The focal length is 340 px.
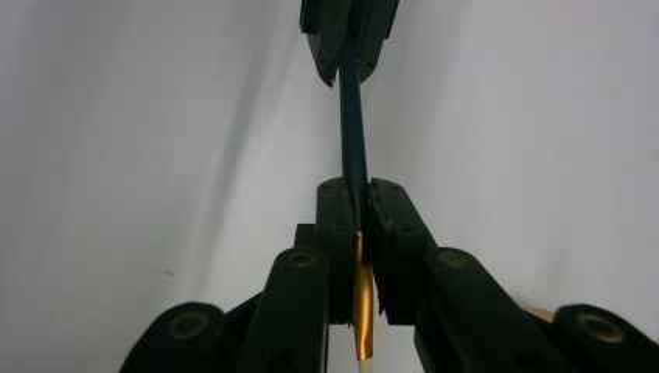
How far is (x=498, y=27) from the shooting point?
224 mm

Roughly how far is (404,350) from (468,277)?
16.9cm

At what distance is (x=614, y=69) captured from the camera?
10.06 inches

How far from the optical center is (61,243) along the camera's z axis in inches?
6.18

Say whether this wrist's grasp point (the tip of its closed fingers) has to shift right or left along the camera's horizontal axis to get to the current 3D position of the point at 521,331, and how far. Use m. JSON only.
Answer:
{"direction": "right", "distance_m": 0.021}

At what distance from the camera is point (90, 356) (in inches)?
6.37

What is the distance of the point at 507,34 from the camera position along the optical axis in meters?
0.23

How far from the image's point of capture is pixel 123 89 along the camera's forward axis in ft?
0.54

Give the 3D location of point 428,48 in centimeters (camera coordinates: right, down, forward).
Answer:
(6.2, -8.5, 21.0)

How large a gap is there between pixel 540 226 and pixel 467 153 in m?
0.08

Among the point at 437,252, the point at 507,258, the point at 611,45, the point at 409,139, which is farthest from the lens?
the point at 611,45

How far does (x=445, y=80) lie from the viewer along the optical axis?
214 millimetres

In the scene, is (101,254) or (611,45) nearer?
(101,254)

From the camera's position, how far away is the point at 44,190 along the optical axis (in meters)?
0.15

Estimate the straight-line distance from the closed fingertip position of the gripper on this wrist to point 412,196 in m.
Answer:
0.11

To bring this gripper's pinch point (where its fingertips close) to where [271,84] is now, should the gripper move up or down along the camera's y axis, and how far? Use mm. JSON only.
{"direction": "up", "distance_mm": 61}

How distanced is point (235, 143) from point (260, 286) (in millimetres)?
78

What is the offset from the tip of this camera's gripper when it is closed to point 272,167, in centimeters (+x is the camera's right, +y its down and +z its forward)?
(-3.9, -1.7, 7.2)

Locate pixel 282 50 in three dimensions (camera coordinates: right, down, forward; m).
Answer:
(-0.026, -0.074, 0.184)

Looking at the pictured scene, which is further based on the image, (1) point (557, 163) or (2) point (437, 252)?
(1) point (557, 163)

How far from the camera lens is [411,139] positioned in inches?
8.19

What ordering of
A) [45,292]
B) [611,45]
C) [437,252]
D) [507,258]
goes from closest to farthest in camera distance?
[437,252] < [45,292] < [507,258] < [611,45]

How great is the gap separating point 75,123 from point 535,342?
192mm

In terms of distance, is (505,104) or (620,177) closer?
(505,104)

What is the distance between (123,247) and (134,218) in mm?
15

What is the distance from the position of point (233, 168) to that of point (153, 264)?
0.206 ft

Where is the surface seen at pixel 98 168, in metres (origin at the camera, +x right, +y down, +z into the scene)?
(-0.110, -0.008, 0.161)
